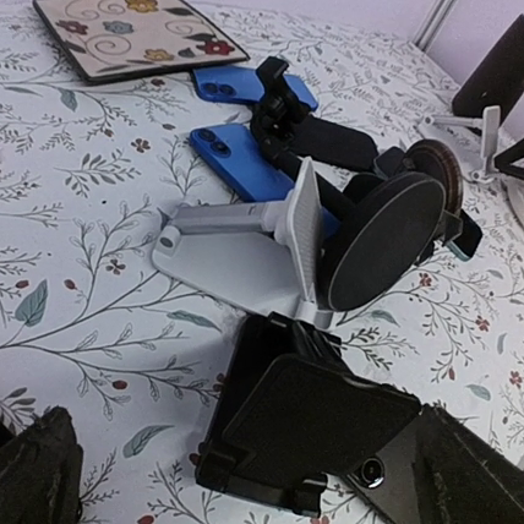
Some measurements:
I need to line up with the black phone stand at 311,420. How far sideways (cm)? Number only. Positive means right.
+3

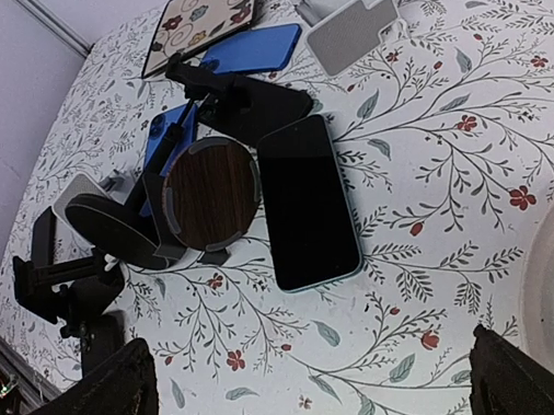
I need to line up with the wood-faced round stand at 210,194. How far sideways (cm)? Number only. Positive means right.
-8

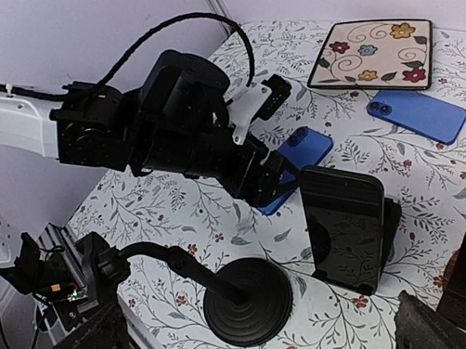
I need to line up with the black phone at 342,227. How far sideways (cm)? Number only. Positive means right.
+7

